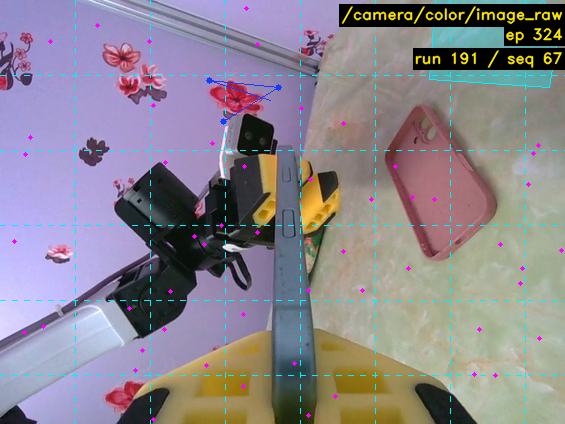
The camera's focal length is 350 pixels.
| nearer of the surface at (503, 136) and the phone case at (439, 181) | the surface at (503, 136) |
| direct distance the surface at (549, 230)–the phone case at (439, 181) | 10.9 cm |
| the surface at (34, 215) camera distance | 64.9 cm |
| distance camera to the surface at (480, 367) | 23.4 cm |
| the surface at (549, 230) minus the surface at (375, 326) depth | -14.5 cm |
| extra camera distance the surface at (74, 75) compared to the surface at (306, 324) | 59.2 cm |
